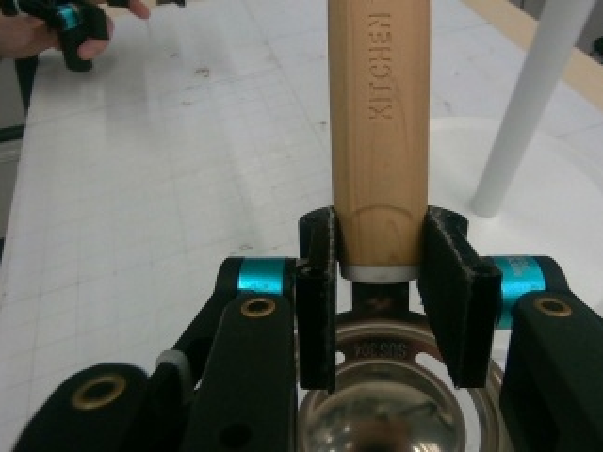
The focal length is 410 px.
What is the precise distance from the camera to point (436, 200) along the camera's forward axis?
28.5 centimetres

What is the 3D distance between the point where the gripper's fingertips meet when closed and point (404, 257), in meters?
0.015

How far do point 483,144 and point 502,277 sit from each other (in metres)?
0.283

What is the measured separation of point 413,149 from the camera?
0.093 metres

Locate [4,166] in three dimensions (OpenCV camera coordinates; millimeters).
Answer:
(-919, -185, 1351)

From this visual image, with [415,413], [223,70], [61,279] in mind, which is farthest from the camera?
[223,70]

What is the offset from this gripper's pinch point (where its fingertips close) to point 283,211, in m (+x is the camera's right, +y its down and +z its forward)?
(-0.031, -0.017, 0.198)

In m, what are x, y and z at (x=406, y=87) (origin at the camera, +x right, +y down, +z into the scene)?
(0.024, -0.031, 0.091)

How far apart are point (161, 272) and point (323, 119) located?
0.194 metres

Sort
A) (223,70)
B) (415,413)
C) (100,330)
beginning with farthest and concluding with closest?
1. (223,70)
2. (100,330)
3. (415,413)

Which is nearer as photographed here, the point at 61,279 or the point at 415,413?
the point at 415,413

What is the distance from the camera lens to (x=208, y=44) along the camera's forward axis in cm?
48.0

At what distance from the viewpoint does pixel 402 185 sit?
9.4cm

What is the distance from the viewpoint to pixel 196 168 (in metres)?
0.348

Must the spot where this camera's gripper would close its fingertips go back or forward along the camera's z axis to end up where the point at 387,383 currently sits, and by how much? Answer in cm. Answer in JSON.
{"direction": "back", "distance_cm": 2.3}

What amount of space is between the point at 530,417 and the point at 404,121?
0.063 m

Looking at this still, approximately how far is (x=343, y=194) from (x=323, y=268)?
28mm

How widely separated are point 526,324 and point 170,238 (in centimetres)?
27.4

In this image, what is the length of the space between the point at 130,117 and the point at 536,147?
0.361 m

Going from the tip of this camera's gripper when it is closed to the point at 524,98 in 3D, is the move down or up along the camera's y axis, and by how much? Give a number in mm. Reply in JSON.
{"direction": "up", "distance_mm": 74}

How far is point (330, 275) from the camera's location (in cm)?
7.4

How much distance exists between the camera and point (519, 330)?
0.209ft

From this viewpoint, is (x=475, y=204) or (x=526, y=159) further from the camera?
(x=526, y=159)

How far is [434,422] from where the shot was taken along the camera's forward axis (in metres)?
0.083

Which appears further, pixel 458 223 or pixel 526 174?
pixel 526 174

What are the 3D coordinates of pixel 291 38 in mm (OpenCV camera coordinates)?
(-11, -217, 475)

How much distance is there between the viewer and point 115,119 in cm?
40.2
